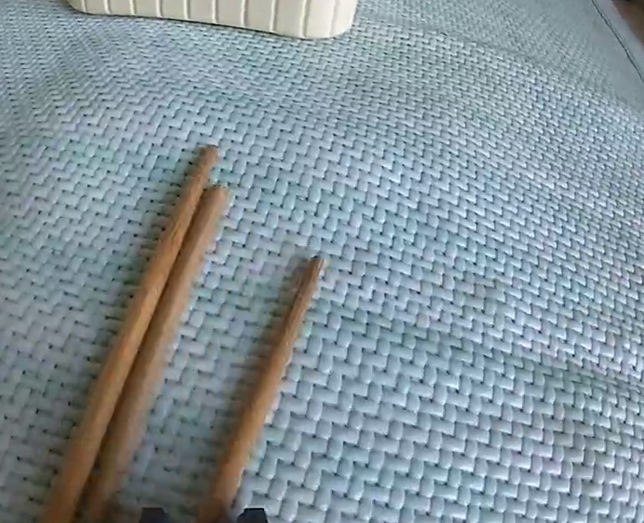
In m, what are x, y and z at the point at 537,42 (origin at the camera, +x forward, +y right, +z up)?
(0.333, 0.160, 0.163)

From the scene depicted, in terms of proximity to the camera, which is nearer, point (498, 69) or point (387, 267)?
point (387, 267)

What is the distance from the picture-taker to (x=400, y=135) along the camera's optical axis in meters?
0.219

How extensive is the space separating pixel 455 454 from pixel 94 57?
0.227m

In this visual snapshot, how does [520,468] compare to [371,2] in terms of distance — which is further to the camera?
[371,2]

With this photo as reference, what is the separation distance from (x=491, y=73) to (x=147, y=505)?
0.275 metres

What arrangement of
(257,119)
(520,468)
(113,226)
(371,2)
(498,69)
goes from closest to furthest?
(520,468) → (113,226) → (257,119) → (498,69) → (371,2)

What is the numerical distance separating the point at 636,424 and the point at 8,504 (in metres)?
0.204

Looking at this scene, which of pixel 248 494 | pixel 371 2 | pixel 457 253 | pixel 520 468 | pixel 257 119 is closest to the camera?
pixel 248 494

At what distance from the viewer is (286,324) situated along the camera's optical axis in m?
0.150

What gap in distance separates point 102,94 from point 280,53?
0.089 meters

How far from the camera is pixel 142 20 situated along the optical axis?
25.3 centimetres

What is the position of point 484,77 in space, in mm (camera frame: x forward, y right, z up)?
(271, 93, 105)

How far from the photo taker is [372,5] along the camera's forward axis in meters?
0.303

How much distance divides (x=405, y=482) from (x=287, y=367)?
4.6 cm

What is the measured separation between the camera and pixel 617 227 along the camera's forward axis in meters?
0.224

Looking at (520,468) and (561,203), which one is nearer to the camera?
(520,468)

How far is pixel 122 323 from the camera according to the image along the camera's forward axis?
0.139m

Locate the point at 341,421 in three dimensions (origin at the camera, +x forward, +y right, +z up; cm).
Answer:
(13.8, 0.6, -4.3)

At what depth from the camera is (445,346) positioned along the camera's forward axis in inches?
6.30

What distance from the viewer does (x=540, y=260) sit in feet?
0.640

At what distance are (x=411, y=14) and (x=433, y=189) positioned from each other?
168 millimetres

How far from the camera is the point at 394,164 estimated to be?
0.205 m
